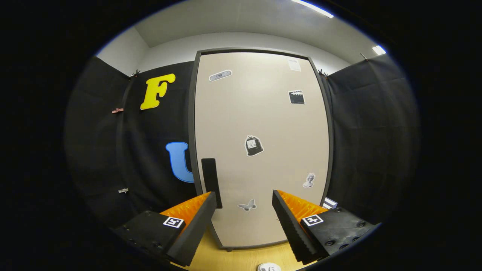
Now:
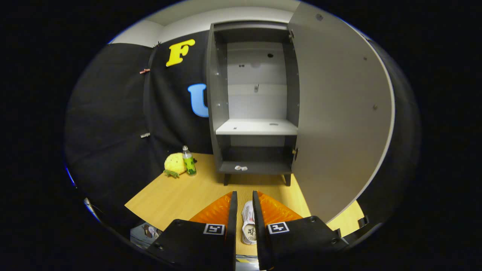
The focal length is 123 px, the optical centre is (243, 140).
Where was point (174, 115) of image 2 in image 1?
[152, 174]
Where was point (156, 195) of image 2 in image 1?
out of view
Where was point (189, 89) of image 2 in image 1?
[168, 147]
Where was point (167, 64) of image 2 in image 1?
[141, 107]
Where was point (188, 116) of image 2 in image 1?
[167, 176]
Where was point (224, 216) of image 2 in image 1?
on the gripper
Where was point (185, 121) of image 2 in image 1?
[164, 181]
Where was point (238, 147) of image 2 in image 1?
hidden
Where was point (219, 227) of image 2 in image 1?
on the gripper
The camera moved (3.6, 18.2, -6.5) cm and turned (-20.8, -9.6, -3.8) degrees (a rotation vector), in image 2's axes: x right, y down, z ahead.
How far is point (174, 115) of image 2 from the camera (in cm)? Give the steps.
Same point in image 1: (152, 174)
Lens distortion: too large to triangulate
Estimated depth ~ 80.0 cm
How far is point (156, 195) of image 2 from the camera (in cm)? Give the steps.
Same point in image 1: out of view, so can't triangulate
Estimated depth ~ 46.7 cm
